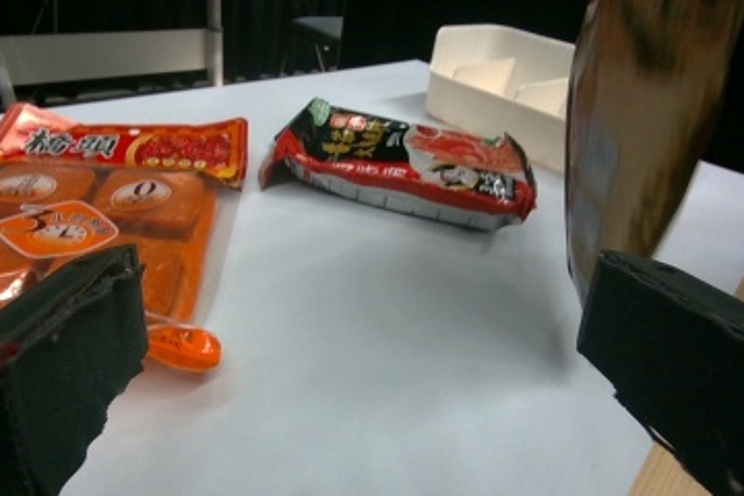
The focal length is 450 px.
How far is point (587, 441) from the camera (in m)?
0.199
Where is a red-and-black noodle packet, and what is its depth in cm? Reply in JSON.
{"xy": [410, 158], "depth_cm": 35.2}
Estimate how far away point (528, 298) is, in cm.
27.6
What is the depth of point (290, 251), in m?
0.285
